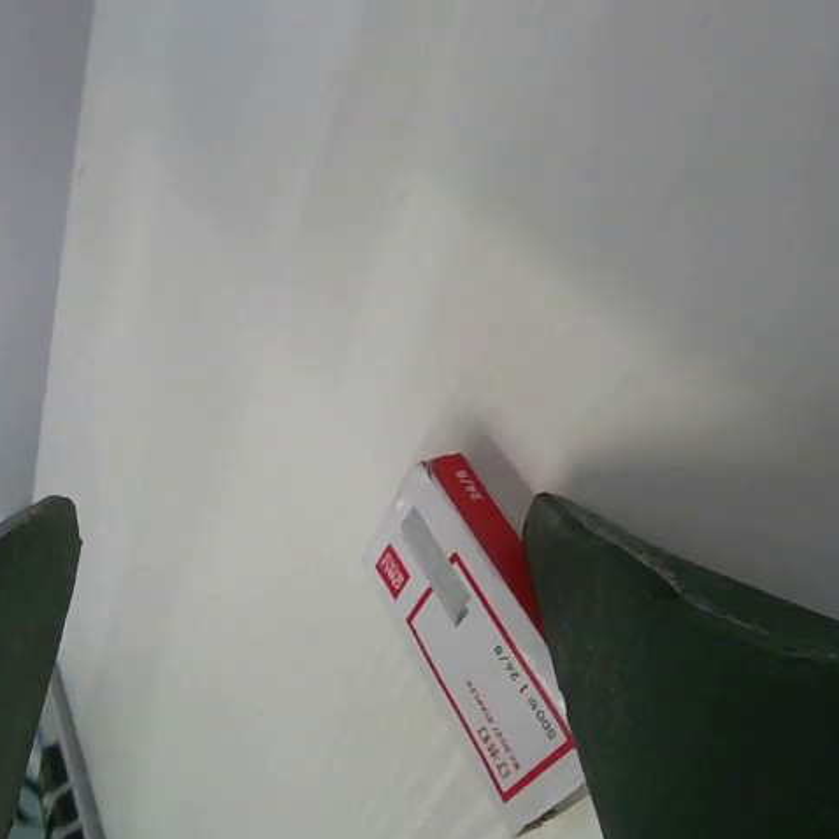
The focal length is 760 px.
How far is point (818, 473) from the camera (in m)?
0.105
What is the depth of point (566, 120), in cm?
13.8
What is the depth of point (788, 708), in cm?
6.9
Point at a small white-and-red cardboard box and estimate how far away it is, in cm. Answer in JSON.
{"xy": [451, 578], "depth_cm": 15.7}
